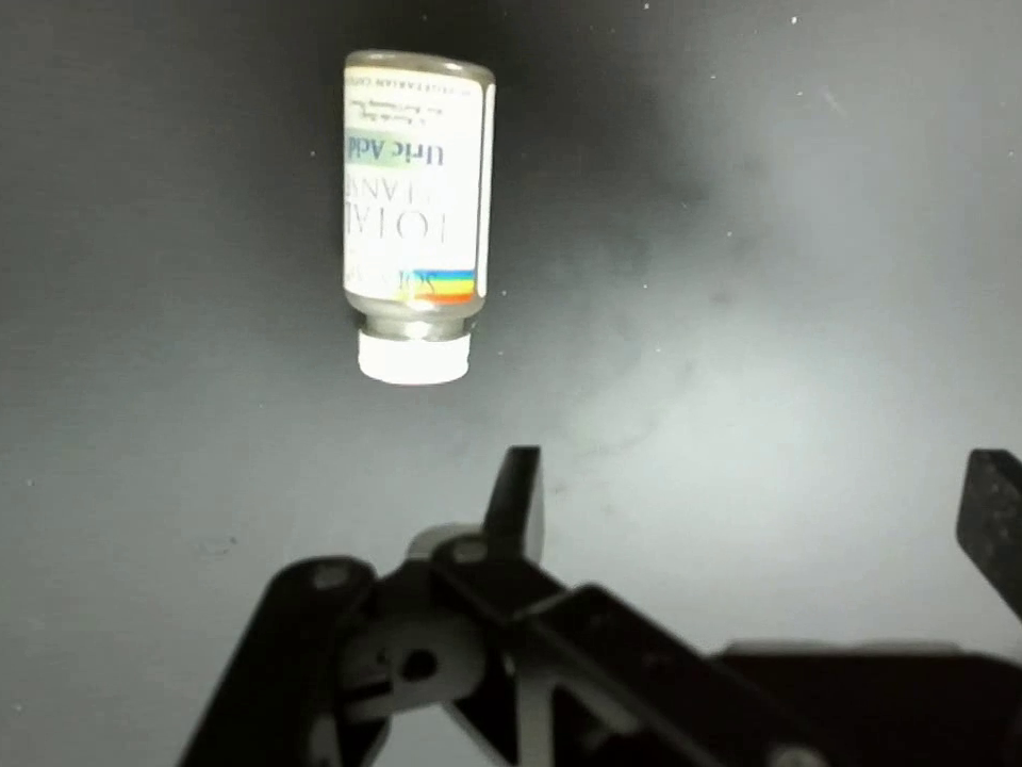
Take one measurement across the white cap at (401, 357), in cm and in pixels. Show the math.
Real size ≈ 3.8 cm
Edge pixels: (358, 356), (467, 361)
Apparent size = sqrt((467 - 358)^2 + (361 - 356)^2) = 109 px
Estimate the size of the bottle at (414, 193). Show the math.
Real size ≈ 10.8 cm
Edge pixels: (408, 384), (420, 54)
Apparent size = sqrt((420 - 408)^2 + (384 - 54)^2) = 330 px
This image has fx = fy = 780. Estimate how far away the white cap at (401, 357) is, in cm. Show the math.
Depth = focal length * real size / apparent size = 780 * 3.8 / 109 = 27.2 cm
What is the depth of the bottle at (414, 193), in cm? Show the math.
Depth = focal length * real size / apparent size = 780 * 10.8 / 330 = 25.5 cm
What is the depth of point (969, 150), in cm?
31.6
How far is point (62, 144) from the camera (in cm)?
28.6
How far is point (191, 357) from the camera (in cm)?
31.1
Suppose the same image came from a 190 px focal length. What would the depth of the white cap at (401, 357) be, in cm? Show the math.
Depth = focal length * real size / apparent size = 190 * 3.8 / 109 = 6.6 cm
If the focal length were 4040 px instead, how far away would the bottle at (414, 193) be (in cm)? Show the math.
Depth = focal length * real size / apparent size = 4040 * 10.8 / 330 = 132.2 cm
